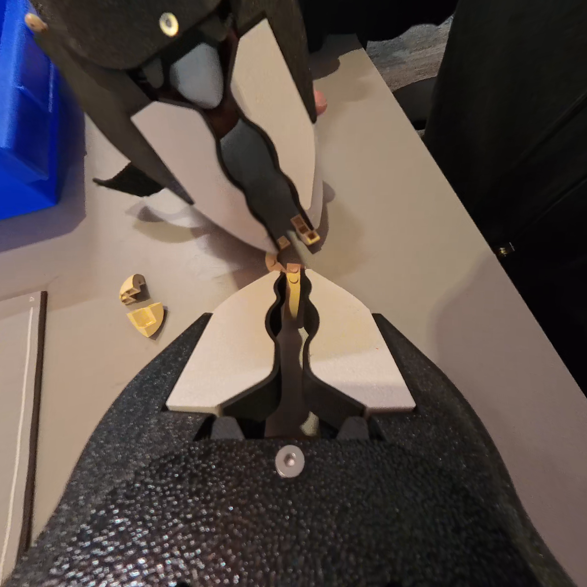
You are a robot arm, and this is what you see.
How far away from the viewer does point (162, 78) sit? 10.0 centimeters
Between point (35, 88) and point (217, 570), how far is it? 29.6 centimeters
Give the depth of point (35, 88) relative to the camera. 17.9 centimeters
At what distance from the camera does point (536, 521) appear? 11.9 centimeters
